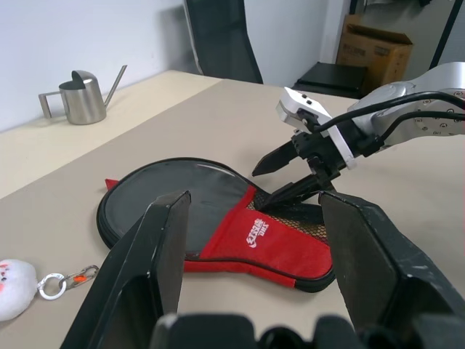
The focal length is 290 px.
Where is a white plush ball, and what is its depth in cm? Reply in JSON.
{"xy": [18, 281], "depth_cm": 24.1}
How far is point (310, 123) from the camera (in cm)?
28.3
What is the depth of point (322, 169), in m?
0.300
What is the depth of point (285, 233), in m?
0.291
